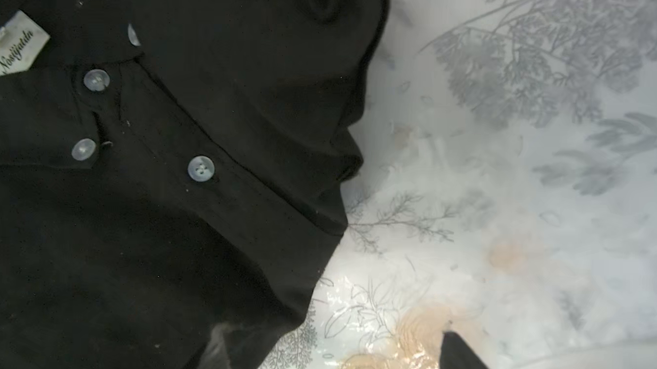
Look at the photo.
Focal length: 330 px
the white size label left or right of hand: Left
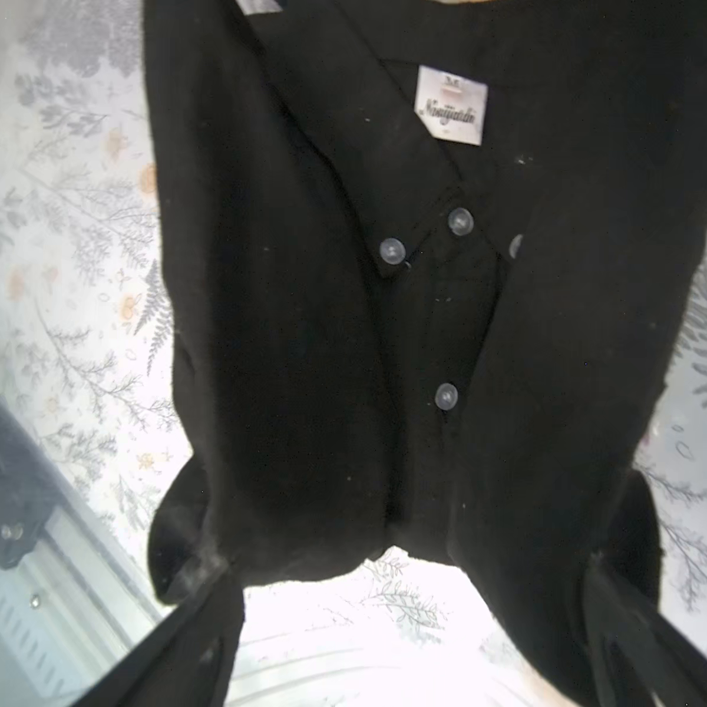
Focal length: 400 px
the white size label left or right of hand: Right
